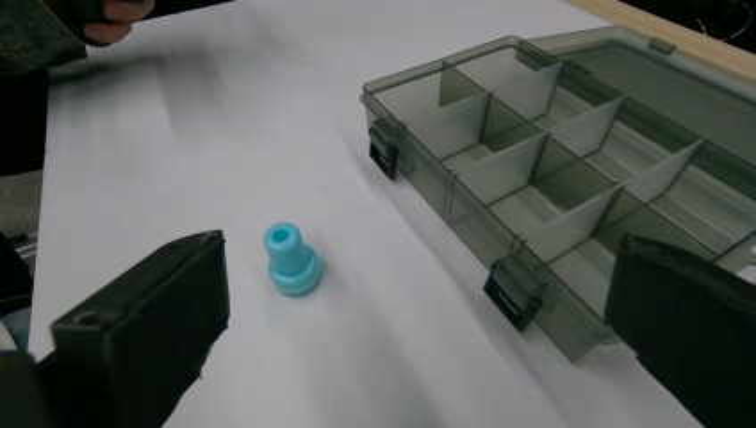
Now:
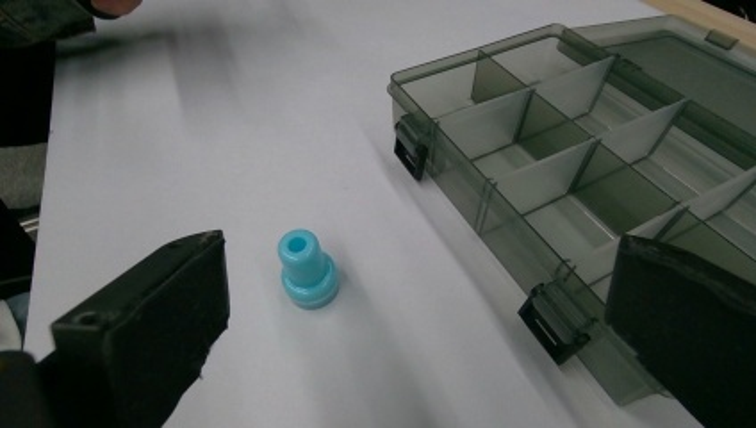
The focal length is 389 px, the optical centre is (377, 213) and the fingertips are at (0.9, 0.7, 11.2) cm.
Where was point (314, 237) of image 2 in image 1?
[296, 229]
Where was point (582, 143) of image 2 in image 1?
[533, 137]
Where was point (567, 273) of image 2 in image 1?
[520, 247]
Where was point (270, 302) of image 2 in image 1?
[258, 293]
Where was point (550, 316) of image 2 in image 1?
[508, 287]
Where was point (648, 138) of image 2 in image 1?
[596, 132]
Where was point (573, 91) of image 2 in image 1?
[529, 94]
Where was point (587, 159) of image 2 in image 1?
[540, 152]
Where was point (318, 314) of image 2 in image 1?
[303, 302]
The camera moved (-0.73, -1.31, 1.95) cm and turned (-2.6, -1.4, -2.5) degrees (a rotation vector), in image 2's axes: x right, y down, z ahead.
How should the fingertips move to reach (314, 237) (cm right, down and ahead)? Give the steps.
Match in image 1: (296, 229)
Lens distortion: small
Without the rotation = (296, 229) rotated by (2.6, 1.4, 2.5) degrees = (306, 208)
Disparity in y = 208 − 237 = -29 px
Pixels from centre = 208 − 213 = -5 px
Depth = (focal length × move down − pixels from centre × move ahead) ÷ disparity = (389 × (-1.31) − (-5) × 1.95) ÷ (-29) = (-509.59 − (-9.75)) ÷ (-29) = -499.84 ÷ (-29) = 17.2 cm
Right of the camera = (x − centre x) × depth ÷ focal length = (314 − 377) × 17.2 ÷ 389 = -2.8 cm
Down from the camera = (y − centre y) × depth ÷ focal length = (237 − 213) × 17.2 ÷ 389 = 1.1 cm
Offset = (right, down, depth) − fingertips = (-2.8, 1.1, 17.2) − (0.9, 0.7, 11.2) = (-3.7, 0.4, 6.0) cm
Would the fingertips close on that exact spot? no
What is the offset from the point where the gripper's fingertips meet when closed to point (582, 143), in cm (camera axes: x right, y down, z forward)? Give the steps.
Match in image 1: (533, 137)
Lens distortion: small
Without the rotation = (533, 137) rotated by (2.6, 1.4, 2.5) degrees = (549, 125)
Disparity in x = 549 − 582 = -33 px
Pixels from centre = 549 − 377 = 172 px
Depth = (focal length × move right − pixels from centre × move ahead) ÷ disparity = (389 × (-0.73) − 172 × 1.95) ÷ (-33) = (-283.97 − 335.4) ÷ (-33) = -619.37 ÷ (-33) = 18.8 cm
Right of the camera = (x − centre x) × depth ÷ focal length = (582 − 377) × 18.8 ÷ 389 = 9.9 cm
Down from the camera = (y − centre y) × depth ÷ focal length = (143 − 213) × 18.8 ÷ 389 = -3.4 cm
Offset = (right, down, depth) − fingertips = (9.9, -3.4, 18.8) − (0.9, 0.7, 11.2) = (9.0, -4.1, 7.6) cm
Would the fingertips close on that exact spot? no
